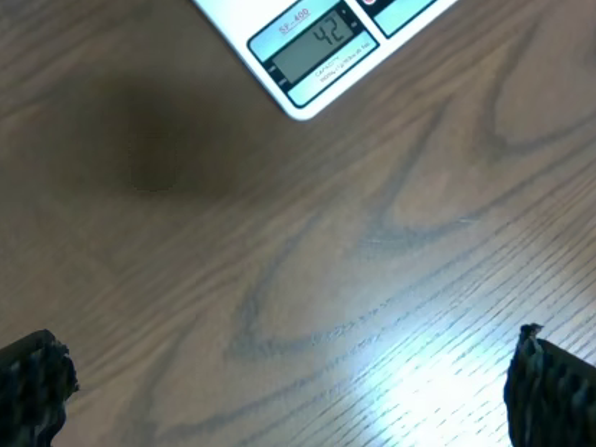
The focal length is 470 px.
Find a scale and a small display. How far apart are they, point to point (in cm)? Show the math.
Scale: pixel (314, 3), depth ≈ 29.8 cm
Small display: pixel (327, 33), depth ≈ 29.8 cm
Offset across the image ≈ 2.1 cm
Depth offset = 29.8 − 29.8 = 0.0 cm
Straight-line distance = √(offset across the image² + depth offset²) = √(2.1² + 0.0²) = 2.1 cm
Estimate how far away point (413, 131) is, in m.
0.309
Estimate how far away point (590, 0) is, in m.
0.311
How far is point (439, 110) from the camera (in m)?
0.309
